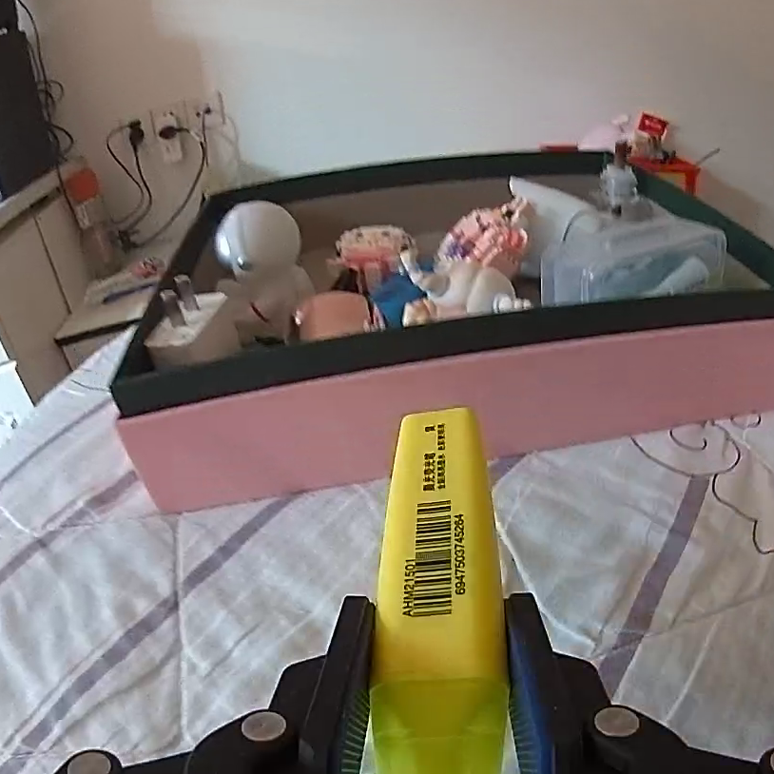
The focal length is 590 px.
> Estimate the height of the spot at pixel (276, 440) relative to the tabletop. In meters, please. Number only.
0.023
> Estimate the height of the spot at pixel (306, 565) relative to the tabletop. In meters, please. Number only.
0.000
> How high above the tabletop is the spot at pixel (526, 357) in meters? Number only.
0.041
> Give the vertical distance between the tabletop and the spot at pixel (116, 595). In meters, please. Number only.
0.000
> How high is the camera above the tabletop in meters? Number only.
0.145
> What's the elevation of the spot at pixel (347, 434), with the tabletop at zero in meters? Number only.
0.020
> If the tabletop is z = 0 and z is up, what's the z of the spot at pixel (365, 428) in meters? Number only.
0.021
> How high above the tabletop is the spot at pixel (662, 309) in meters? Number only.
0.052
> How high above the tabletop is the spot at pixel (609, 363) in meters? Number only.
0.034
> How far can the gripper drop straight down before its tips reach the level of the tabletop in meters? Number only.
0.032
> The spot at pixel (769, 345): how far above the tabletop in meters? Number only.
0.034
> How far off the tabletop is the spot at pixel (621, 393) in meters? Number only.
0.020
